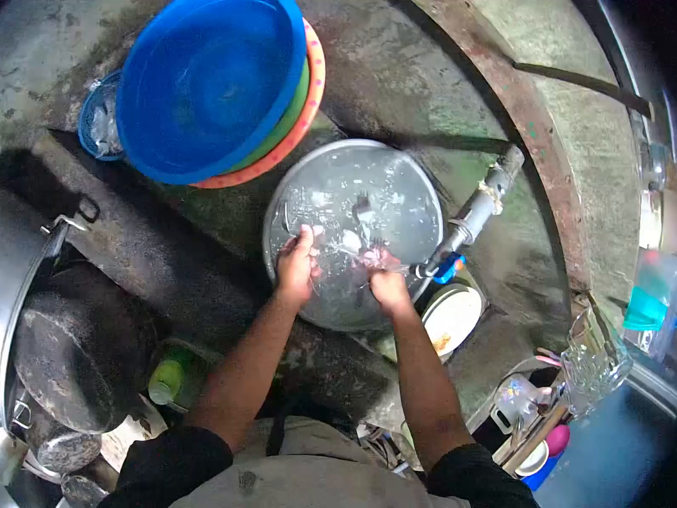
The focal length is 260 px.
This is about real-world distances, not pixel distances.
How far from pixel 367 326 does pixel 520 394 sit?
2.041 feet

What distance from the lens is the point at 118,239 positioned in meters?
0.31

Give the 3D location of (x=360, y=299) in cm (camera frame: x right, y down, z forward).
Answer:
(4.7, 9.3, 53.4)

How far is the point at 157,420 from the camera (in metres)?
0.39

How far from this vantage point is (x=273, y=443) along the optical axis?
30.1 centimetres

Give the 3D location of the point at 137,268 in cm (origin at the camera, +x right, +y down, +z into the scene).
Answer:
(-32.2, 2.0, 32.9)

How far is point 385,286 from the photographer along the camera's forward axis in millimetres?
448

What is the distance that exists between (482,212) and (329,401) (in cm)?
47.8

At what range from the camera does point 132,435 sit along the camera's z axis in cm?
30.8

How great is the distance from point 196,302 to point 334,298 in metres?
0.26

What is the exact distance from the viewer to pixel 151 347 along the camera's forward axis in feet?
1.14

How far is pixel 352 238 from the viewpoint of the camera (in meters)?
0.50

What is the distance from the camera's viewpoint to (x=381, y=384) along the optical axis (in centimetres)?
57.3

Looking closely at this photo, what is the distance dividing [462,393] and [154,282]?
104.4cm

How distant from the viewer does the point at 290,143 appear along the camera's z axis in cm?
31.7

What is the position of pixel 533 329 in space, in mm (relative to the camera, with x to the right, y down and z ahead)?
(685, 242, 682)
